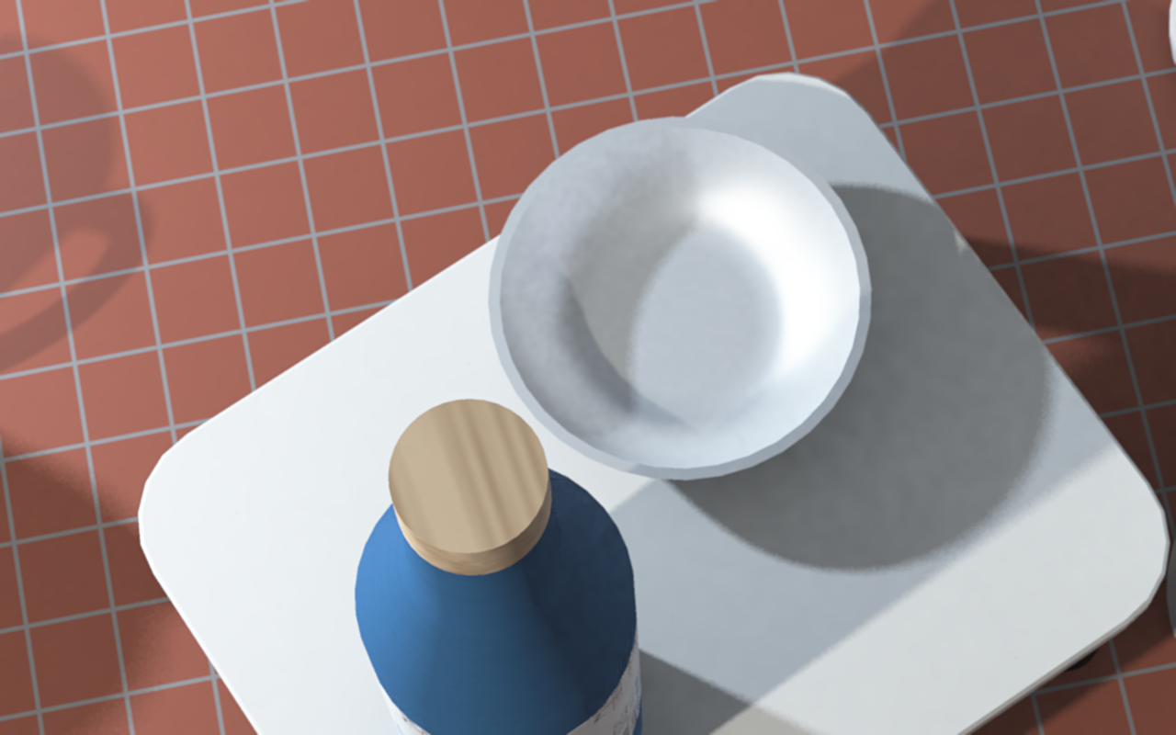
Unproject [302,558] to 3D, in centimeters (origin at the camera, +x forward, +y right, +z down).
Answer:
(86.1, -7.3, 4.9)

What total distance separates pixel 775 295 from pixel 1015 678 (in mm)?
117

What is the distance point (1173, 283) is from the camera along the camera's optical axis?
3.178 feet

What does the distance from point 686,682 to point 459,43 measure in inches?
9.40

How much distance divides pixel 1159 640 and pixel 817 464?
13.4 cm

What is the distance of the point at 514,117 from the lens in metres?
0.990

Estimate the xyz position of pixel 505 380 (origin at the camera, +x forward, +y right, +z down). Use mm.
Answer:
(874, -21, 3)

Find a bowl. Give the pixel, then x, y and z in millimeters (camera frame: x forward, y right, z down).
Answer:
(679, 298), at (876, 24, -18)

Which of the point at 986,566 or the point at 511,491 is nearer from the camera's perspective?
the point at 511,491

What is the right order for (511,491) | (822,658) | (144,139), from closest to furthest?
(511,491), (822,658), (144,139)

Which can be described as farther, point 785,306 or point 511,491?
point 785,306

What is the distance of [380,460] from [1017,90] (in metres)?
0.241

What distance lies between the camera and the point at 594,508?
712 millimetres

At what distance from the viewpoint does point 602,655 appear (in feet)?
2.310

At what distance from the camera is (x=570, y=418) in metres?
0.853

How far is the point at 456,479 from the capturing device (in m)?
0.626

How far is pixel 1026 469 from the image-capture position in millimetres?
863

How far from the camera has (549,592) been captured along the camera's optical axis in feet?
2.216
